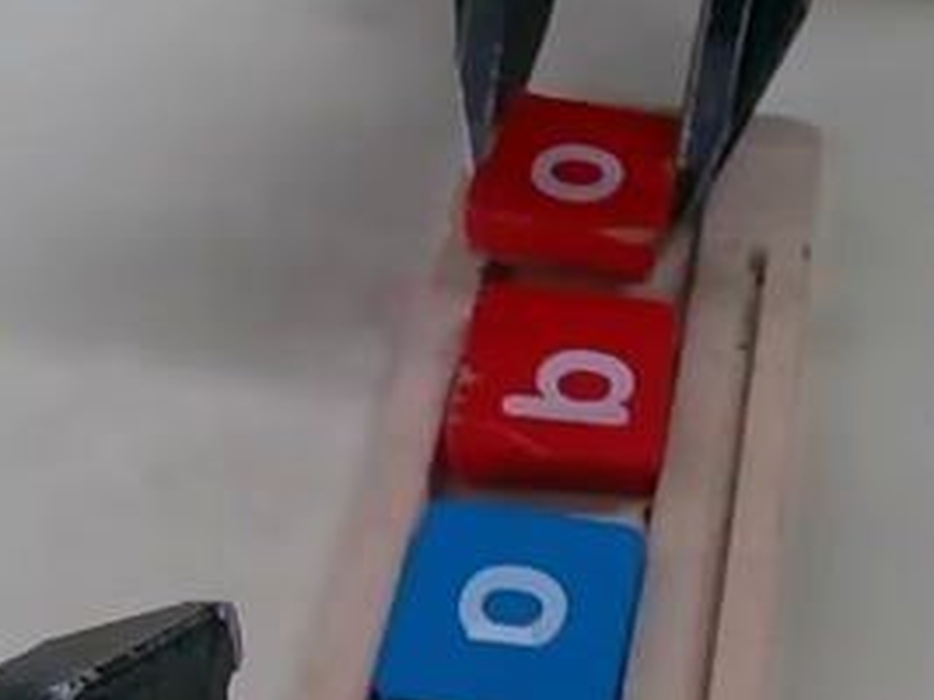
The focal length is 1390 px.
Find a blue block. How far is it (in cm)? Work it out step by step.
Position in the image: (512, 607)
Endpoints: (396, 598), (632, 631)
Span in pixels = √((632 - 396)² + (631 - 598)²) = 238 px
Real span ≈ 3.1 cm
Depth = focal length · real span / span in pixels = 1390 · 3.1 / 238 = 18.1 cm
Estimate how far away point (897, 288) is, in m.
0.21
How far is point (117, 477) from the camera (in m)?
0.20
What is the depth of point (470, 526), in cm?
18.8
